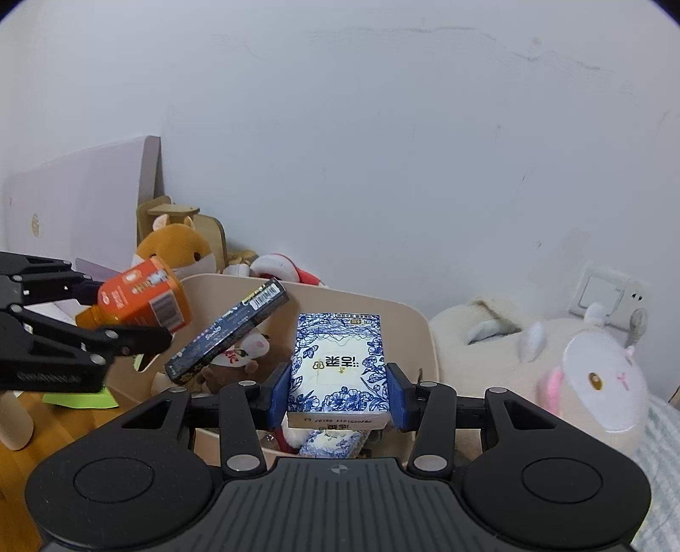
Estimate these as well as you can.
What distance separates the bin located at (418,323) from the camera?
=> About 32.1 cm
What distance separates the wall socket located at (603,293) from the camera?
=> About 36.7 cm
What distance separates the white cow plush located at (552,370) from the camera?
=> About 19.5 cm
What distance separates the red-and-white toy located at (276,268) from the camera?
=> About 51.7 cm
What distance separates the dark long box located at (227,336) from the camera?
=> About 32.2 cm
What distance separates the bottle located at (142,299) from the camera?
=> About 17.6 cm
